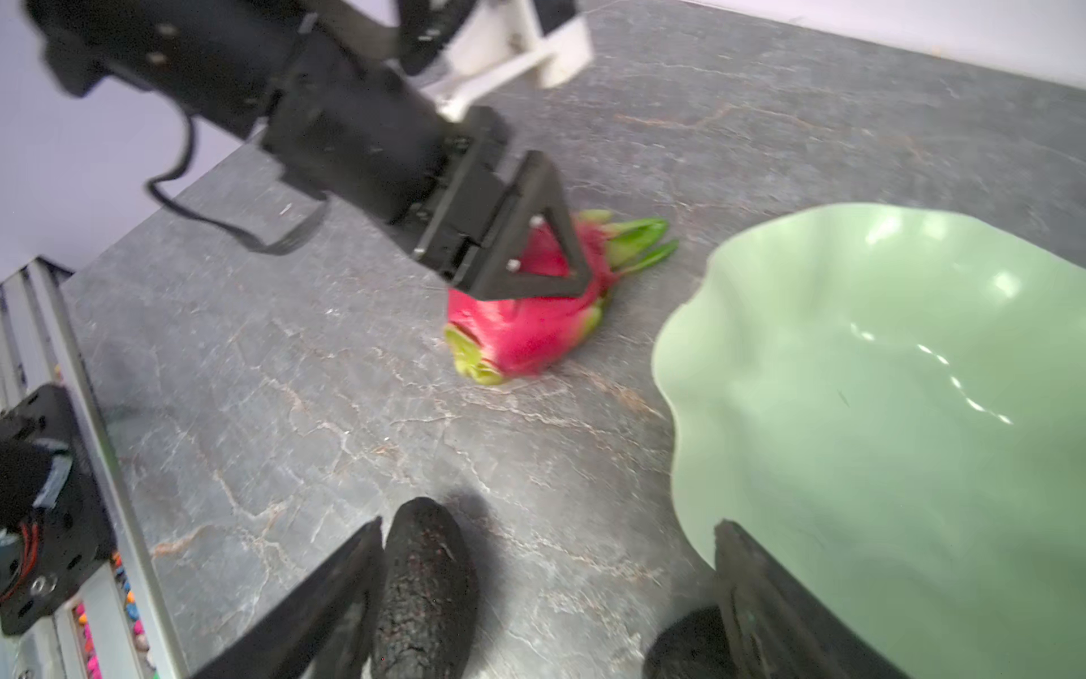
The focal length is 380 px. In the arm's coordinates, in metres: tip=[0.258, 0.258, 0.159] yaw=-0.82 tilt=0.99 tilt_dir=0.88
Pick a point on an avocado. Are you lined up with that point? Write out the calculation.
Avocado: at (424, 632)
Spot straight below the gripper: (592, 551)
Offset right in the image: about -0.077 m
Offset up in the image: about -0.032 m
Image right, in the arm's axes = (cos(yaw), sin(yaw)) = (cos(-0.82), sin(-0.82)) = (0.682, -0.731)
Image up, in the arm's axes = (-sin(yaw), cos(yaw)) = (0.731, 0.682)
Move = offset right * image right + offset up * image up = -0.077 * (0.682, -0.731) + (-0.032) * (0.731, 0.682) = (-0.076, 0.034) m
New position = tip + move = (0.258, 0.258) + (-0.076, 0.034) = (0.182, 0.292) m
Distance to move = sqrt((-0.076)^2 + 0.034^2) = 0.083 m
Lined up (within 0.02 m)? 0.083 >= 0.02, so no
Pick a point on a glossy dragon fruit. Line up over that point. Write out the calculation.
Glossy dragon fruit: at (507, 338)
Spot straight below the gripper: (592, 551)
Offset right in the image: about -0.035 m
Offset up in the image: about 0.097 m
Image right, in the arm's axes = (cos(yaw), sin(yaw)) = (cos(-0.82), sin(-0.82)) = (0.682, -0.731)
Image up, in the arm's axes = (-sin(yaw), cos(yaw)) = (0.731, 0.682)
Move = offset right * image right + offset up * image up = -0.035 * (0.682, -0.731) + 0.097 * (0.731, 0.682) = (0.047, 0.092) m
New position = tip + move = (0.258, 0.258) + (0.047, 0.092) = (0.305, 0.350) m
Distance to move = sqrt(0.047^2 + 0.092^2) = 0.103 m
Lined up to begin with (within 0.02 m)? 0.103 >= 0.02, so no
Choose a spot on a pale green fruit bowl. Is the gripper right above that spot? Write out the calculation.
Pale green fruit bowl: at (869, 359)
Spot straight below the gripper: (592, 551)
Offset right in the image: about 0.176 m
Offset up in the image: about 0.095 m
Image right, in the arm's axes = (cos(yaw), sin(yaw)) = (cos(-0.82), sin(-0.82)) = (0.682, -0.731)
Image up, in the arm's axes = (-sin(yaw), cos(yaw)) = (0.731, 0.682)
Move = offset right * image right + offset up * image up = 0.176 * (0.682, -0.731) + 0.095 * (0.731, 0.682) = (0.189, -0.064) m
New position = tip + move = (0.258, 0.258) + (0.189, -0.064) = (0.447, 0.194) m
Distance to move = sqrt(0.189^2 + (-0.064)^2) = 0.200 m
Lined up (within 0.02 m)? 0.200 >= 0.02, so no
